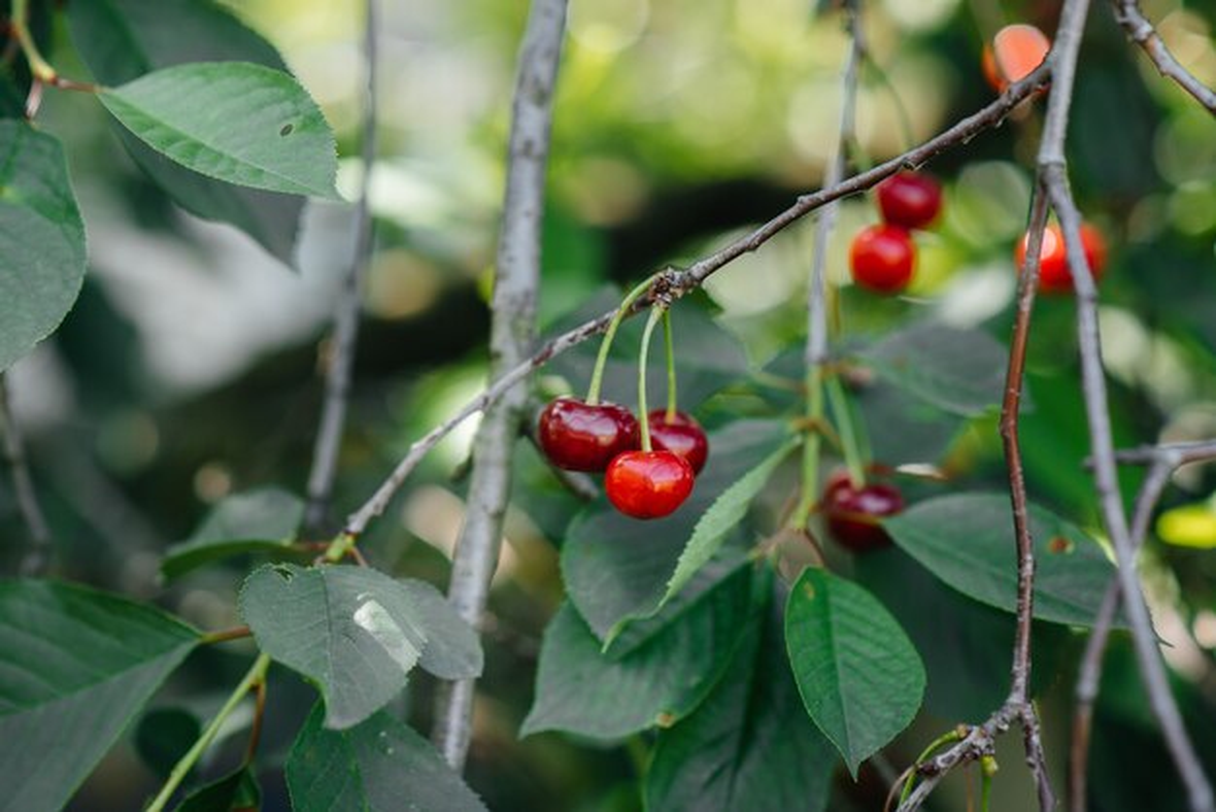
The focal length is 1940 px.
(1) I want to know how far the thin twig near x=702, y=272 is from the spot at x=750, y=601.
Solution: roughly 9.2 cm
(2) Which sits further from the lens, the spot at x=900, y=591 or the green leaf near x=356, y=634?
Solution: The farther one is the spot at x=900, y=591.
(3) Does the thin twig near x=702, y=272 fall at a range of less than 20 cm from the camera? (yes/no)
Solution: No
(4) Depth-wise, which is further back, the spot at x=204, y=115 or the spot at x=521, y=181?
Solution: The spot at x=521, y=181 is the farther one.
